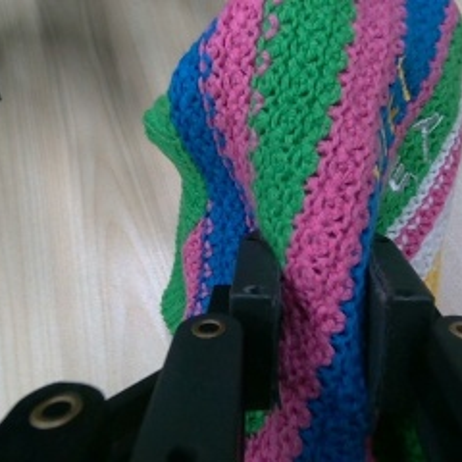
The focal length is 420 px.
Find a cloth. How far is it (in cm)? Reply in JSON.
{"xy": [303, 120], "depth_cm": 8.6}
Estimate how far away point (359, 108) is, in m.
0.084
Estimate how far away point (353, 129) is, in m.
0.083
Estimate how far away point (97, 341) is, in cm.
17.7
